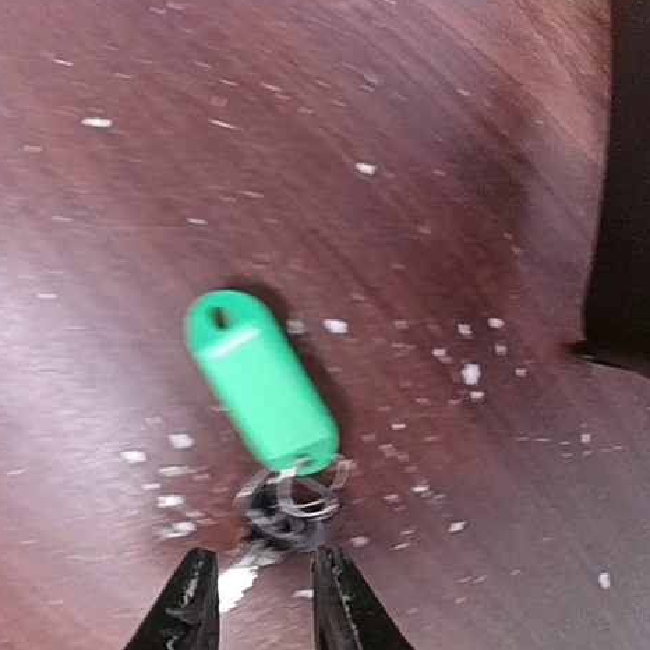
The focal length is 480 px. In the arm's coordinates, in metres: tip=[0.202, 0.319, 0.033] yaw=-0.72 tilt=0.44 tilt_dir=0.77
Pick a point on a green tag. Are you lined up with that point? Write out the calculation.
Green tag: at (254, 373)
Spot straight below the gripper: (262, 526)
Offset right in the image ≈ -0.001 m
Offset up in the image ≈ 0.042 m
Image right, in the arm's axes = (cos(yaw), sin(yaw)) = (cos(-0.72), sin(-0.72)) = (0.752, -0.659)
Image up, in the arm's axes = (-sin(yaw), cos(yaw)) = (0.659, 0.752)
Move = offset right × image right + offset up × image up = -0.001 × (0.752, -0.659) + 0.042 × (0.659, 0.752) = (0.027, 0.032) m
New position = tip + move = (0.202, 0.319) + (0.027, 0.032) = (0.229, 0.351) m
Distance to move = √(0.027² + 0.032²) = 0.042 m
Lined up (within 0.02 m)? 0.042 ≥ 0.02, so no
